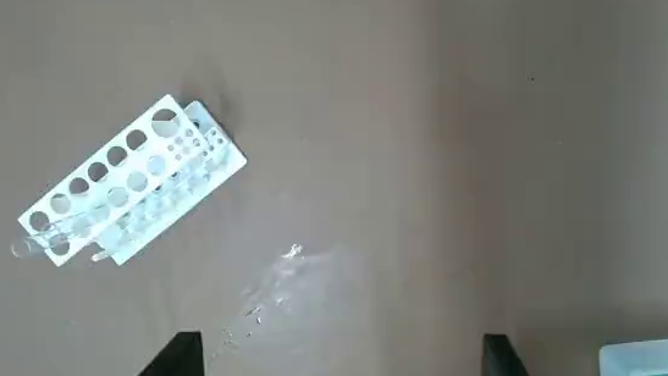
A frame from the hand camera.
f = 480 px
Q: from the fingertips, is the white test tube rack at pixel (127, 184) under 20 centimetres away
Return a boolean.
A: false
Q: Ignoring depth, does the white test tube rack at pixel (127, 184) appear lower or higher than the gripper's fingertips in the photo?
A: higher
